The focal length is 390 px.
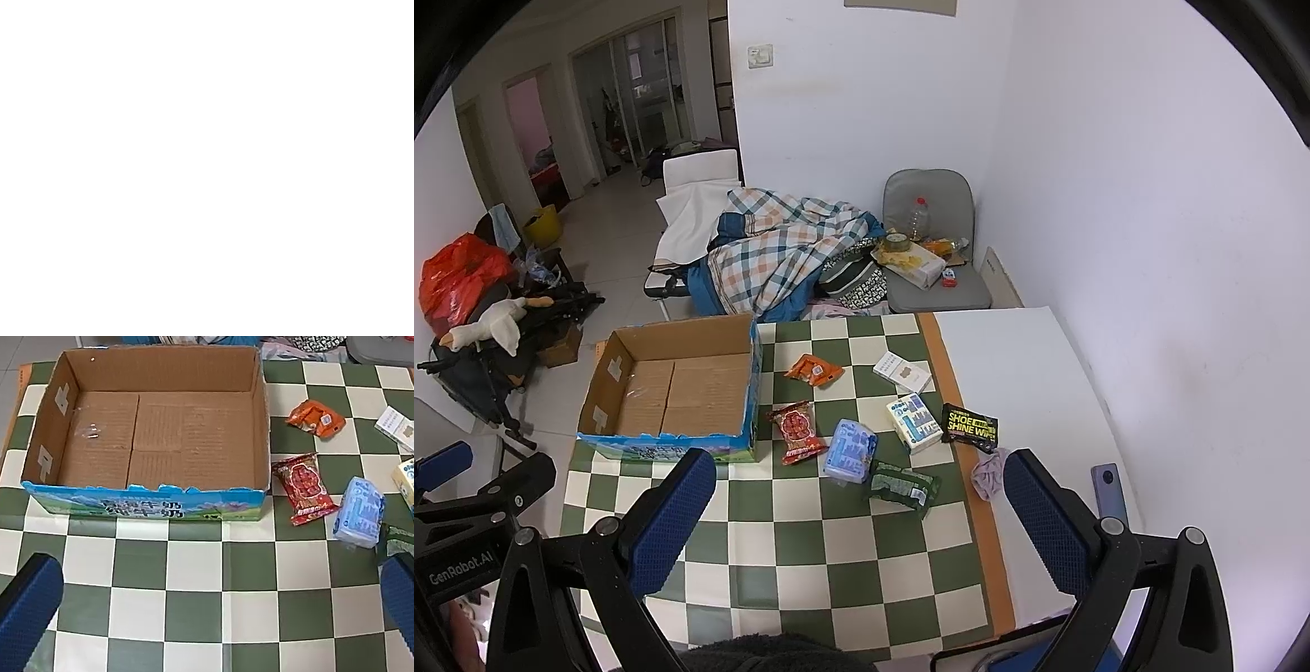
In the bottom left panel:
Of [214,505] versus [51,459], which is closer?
[214,505]

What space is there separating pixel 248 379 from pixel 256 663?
0.436m

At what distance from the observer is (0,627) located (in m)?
0.079

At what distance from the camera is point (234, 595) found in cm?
52.3

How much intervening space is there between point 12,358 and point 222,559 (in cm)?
161.6

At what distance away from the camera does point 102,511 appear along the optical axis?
20.81 inches

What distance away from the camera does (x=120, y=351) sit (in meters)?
0.557

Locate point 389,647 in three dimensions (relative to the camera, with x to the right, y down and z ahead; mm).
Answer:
(256, 215, 485)

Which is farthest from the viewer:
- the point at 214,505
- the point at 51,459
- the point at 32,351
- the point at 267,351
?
the point at 32,351

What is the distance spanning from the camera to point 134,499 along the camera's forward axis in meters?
0.470

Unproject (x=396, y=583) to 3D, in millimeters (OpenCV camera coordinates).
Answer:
(56, 25, 104)

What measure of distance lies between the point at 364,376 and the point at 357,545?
33.8 cm

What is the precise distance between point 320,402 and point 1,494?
57.2 cm

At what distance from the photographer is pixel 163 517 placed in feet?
1.773

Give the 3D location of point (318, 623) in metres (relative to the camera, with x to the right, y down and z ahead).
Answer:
(0.151, 0.170, 0.505)

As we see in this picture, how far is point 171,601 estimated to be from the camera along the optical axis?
0.522 metres

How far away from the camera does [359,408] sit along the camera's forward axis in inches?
24.94

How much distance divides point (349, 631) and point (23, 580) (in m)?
0.499

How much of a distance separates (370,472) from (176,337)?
80.4 centimetres

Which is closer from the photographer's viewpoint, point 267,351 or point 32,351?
point 267,351

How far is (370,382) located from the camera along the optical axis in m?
0.655

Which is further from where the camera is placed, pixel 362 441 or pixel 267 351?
pixel 267 351

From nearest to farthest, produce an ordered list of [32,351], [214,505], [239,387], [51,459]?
[214,505]
[51,459]
[239,387]
[32,351]
